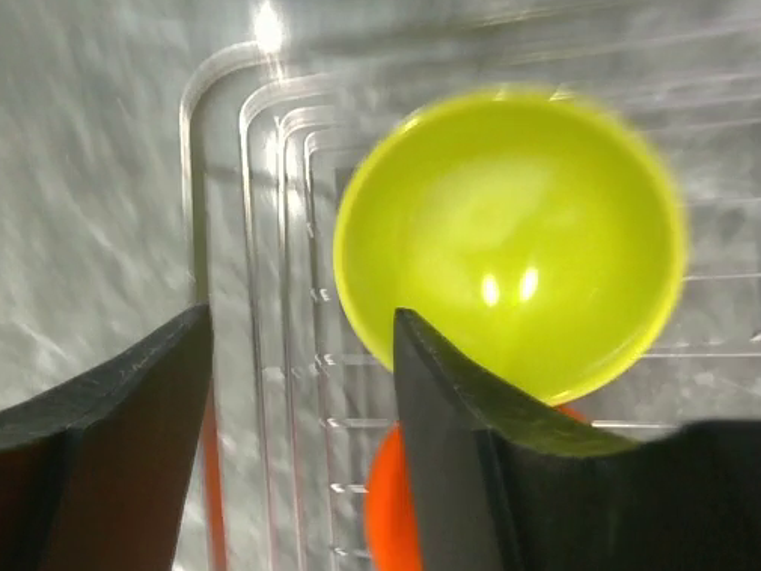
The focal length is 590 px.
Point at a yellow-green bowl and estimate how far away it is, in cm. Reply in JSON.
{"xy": [514, 217], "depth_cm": 21.9}
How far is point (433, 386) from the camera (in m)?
0.099
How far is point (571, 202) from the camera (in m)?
0.209
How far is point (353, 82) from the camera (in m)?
0.290
